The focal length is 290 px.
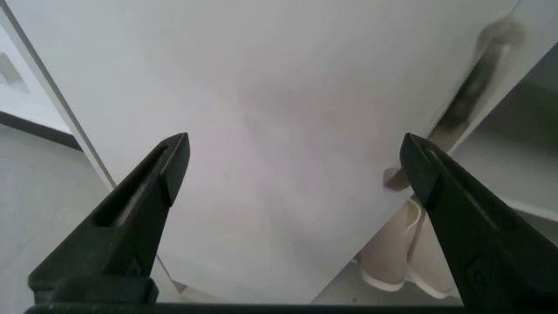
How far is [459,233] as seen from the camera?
87 millimetres

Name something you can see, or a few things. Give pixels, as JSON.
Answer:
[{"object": "handle", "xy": [472, 87]}]

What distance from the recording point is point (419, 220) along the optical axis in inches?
16.10

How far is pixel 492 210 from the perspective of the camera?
0.079 metres
